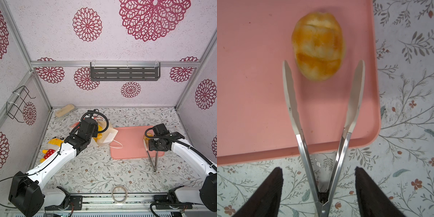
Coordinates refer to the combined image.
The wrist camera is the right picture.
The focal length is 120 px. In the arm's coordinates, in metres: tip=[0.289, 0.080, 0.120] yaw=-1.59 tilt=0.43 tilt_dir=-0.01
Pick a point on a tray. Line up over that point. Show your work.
Tray: at (222, 74)
Spot straight below the gripper: (318, 135)
Gap right in the image ≈ -0.150 m
Gap up in the image ≈ 0.091 m
Image right, in the arm's axes = (cos(yaw), sin(yaw)) = (cos(-1.59), sin(-1.59)) = (-0.019, -1.000)
Image up, in the arm's axes = (-sin(yaw), cos(yaw)) = (1.000, -0.019)
Move = gap right · image right + gap up · image up = -0.150 · (-0.019, -1.000) + 0.091 · (1.000, -0.019) = (0.094, 0.148) m
Target = tip + move = (0.289, 0.080) + (0.094, 0.148) = (0.383, 0.228) m
Length of the move = √(0.094² + 0.148²) = 0.175 m
Lined up before the move (within 0.02 m)? 0.175 ≥ 0.02, so no
